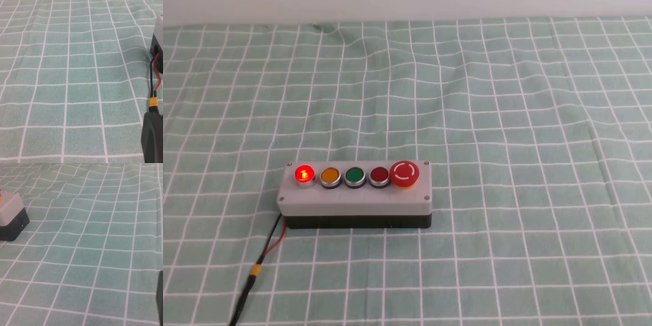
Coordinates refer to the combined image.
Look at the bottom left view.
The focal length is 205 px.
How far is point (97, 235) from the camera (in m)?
0.369
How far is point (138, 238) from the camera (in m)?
0.347
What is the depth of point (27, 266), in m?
0.330
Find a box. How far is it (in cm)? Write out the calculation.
Pixel: (6, 214)
Endpoints: (8, 192), (8, 240)
Span in the image = 240 − 192 = 48 px
Real span ≈ 9.2 cm
Depth = focal length × real span / span in the image = 205 × 9.2 / 48 = 39.3 cm
